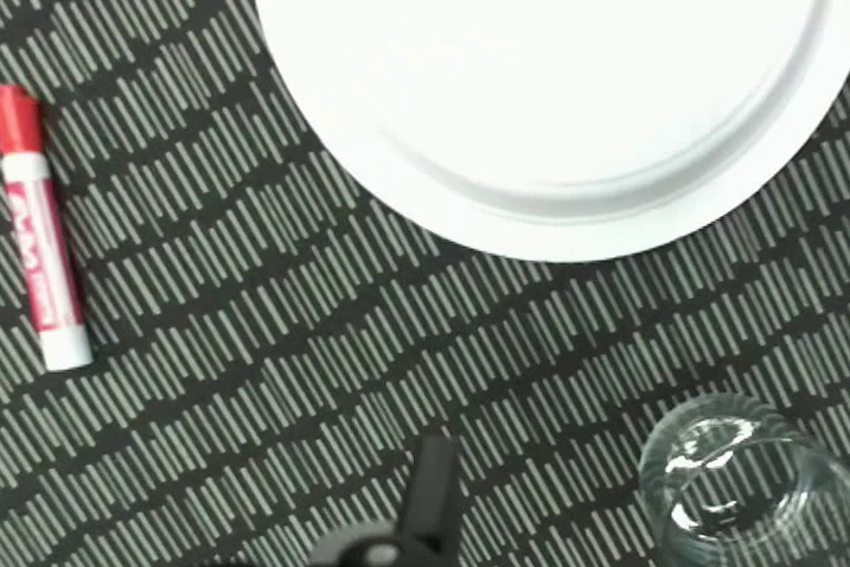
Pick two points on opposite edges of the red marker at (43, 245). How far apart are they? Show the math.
Physical span ≈ 12.1 cm
Endpoints: (9, 84), (70, 370)
Span in pixels = √((70 - 9)² + (370 - 84)²) = 292 px
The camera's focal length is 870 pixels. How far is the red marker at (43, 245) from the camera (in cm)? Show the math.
Depth = focal length · physical span / span in pixels = 870 · 12.1 / 292 = 36.1 cm
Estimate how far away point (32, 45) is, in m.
0.364
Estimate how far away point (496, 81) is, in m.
0.371
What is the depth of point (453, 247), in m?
0.387
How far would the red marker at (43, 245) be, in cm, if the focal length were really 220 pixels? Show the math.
Depth = focal length · physical span / span in pixels = 220 · 12.1 / 292 = 9.1 cm
